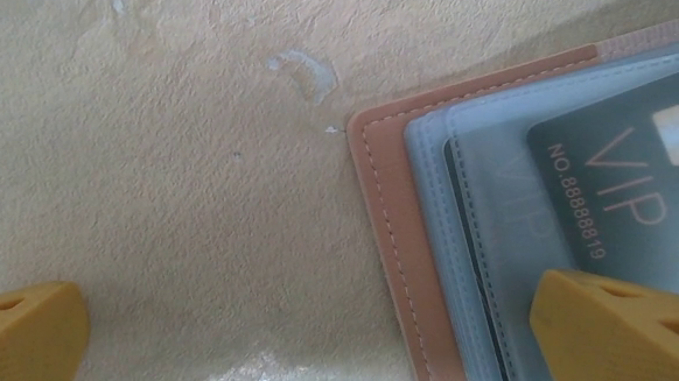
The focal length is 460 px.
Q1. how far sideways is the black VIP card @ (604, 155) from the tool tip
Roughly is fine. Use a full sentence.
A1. The left/right displacement of the black VIP card @ (604, 155) relative to the tool tip is 59 mm to the right.

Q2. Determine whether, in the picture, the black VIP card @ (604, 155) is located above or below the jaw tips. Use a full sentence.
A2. In the picture, the black VIP card @ (604, 155) is above the jaw tips.

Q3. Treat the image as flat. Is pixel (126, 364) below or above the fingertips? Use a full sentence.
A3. Pixel (126, 364) appears below the fingertips in the image.

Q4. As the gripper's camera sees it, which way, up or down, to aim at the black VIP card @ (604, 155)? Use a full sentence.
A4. Per the wrist feed, pointing the jaws at the black VIP card @ (604, 155) needs a move up.

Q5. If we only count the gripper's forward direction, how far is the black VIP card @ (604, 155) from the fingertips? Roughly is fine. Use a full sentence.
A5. The along-axis distance from the fingertips to the black VIP card @ (604, 155) works out to 9 mm.

